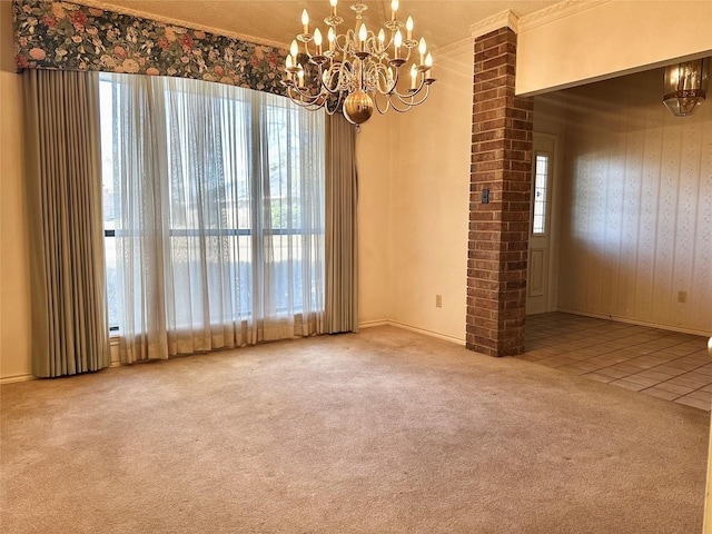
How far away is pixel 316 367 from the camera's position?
366 centimetres

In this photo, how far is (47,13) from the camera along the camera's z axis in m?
3.15

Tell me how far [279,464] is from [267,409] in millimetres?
664

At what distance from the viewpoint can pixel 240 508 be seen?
1.86m

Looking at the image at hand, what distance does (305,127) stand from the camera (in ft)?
14.4

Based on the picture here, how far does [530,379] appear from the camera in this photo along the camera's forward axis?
3369 mm

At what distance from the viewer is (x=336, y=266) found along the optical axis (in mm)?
4637

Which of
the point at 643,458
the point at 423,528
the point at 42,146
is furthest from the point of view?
the point at 42,146

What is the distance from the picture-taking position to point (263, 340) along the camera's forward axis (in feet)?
14.2

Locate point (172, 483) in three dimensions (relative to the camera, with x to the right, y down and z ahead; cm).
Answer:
(-79, 94, 204)

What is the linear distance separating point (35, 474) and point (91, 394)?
39.4 inches

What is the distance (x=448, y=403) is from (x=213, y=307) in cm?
217

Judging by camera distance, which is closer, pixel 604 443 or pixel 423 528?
pixel 423 528

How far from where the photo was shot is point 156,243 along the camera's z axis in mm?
3705

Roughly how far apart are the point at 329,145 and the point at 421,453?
308 centimetres

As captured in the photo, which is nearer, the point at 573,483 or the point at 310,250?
the point at 573,483

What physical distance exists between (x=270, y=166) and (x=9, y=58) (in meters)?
1.95

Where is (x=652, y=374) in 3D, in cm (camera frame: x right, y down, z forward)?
(222, 80, 353)

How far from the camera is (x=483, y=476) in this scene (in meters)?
2.10

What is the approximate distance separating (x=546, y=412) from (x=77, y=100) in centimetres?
374

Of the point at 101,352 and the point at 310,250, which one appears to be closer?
the point at 101,352

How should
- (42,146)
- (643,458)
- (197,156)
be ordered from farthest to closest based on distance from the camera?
(197,156) > (42,146) > (643,458)

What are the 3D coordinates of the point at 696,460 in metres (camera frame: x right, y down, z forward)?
(1.62, 0.92, 2.24)
